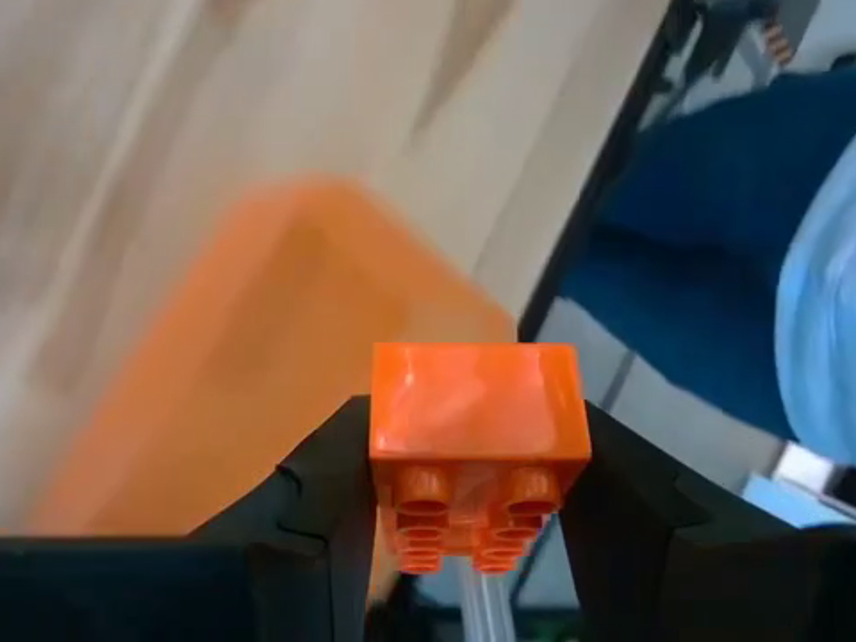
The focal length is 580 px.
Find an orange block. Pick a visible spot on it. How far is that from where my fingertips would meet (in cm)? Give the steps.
Where the fingertips would meet: at (466, 427), depth ≈ 11.0 cm
Orange block: at (477, 430), depth ≈ 8.1 cm
Forward = object depth − fingertip depth = 8.1 − 11.0 = -2.9 cm
Right of the fingertips ≈ -0.1 cm
Down from the fingertips ≈ -0.4 cm
Total distance = √(forward² + right² + down²) = √((-2.9)² + (-0.1)² + (-0.4)²) = 2.9 cm
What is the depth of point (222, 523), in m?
0.062
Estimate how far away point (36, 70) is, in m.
0.188
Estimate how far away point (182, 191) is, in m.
0.225
